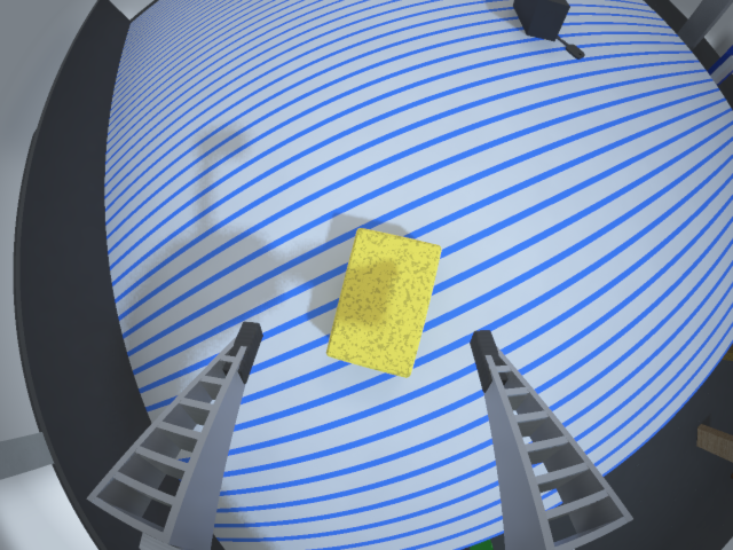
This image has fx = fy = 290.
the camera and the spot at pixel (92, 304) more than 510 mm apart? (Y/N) N
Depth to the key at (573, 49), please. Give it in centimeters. around 21.2 cm
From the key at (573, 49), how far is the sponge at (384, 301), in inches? around 14.3 in
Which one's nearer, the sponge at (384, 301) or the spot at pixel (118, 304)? the sponge at (384, 301)
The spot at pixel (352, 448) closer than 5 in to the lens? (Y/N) N
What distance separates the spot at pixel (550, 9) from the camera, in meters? around 0.176 m
